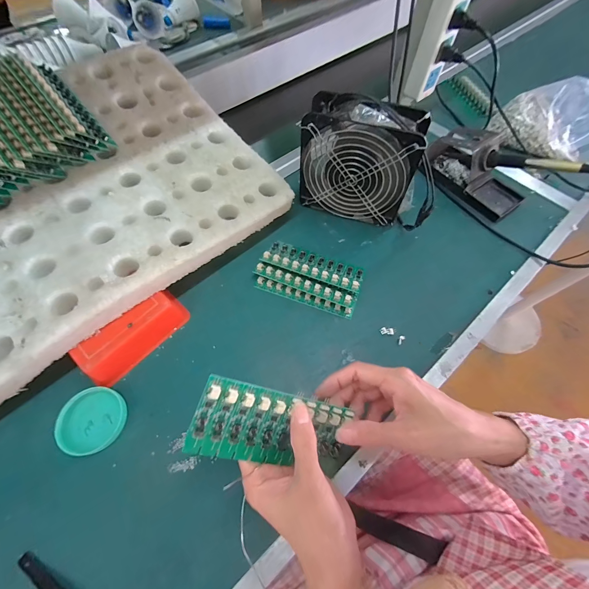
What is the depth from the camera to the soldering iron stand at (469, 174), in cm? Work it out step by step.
Opposite edges: (457, 127), (494, 222)
Physical span parallel to the image plane ≈ 16.4 cm
Span in pixels = √((494 - 457)² + (222 - 127)²) = 102 px
Focal length ≈ 280 px
Depth = focal length × physical span / span in pixels = 280 × 16.4 / 102 = 45.0 cm
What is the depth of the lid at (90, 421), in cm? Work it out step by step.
Opposite edges: (55, 421), (126, 421)
Physical span parallel to the image plane ≈ 7.7 cm
Span in pixels = 126 - 55 = 71 px
Depth = focal length × physical span / span in pixels = 280 × 7.7 / 71 = 30.4 cm
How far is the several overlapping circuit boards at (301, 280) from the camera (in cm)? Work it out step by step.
Opposite edges: (257, 262), (357, 295)
Physical span parallel to the image plane ≈ 14.3 cm
Span in pixels = √((357 - 257)² + (295 - 262)²) = 105 px
Depth = focal length × physical span / span in pixels = 280 × 14.3 / 105 = 38.1 cm
